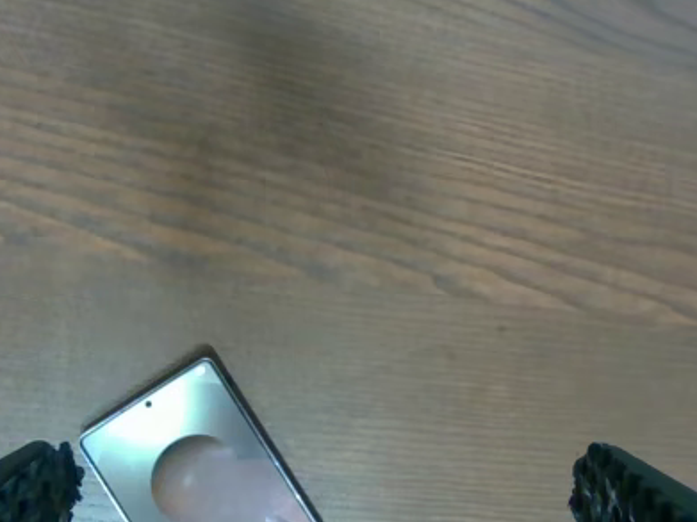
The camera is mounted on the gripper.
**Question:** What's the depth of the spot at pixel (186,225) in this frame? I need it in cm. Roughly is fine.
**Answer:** 32 cm

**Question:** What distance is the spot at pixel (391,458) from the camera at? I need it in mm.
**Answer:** 329 mm

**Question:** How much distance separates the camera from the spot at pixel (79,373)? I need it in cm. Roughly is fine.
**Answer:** 29 cm

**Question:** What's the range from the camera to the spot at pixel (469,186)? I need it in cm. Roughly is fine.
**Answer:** 38 cm

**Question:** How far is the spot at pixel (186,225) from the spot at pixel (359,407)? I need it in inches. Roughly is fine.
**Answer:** 6 in

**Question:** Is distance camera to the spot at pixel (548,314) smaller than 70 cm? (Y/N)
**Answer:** Y

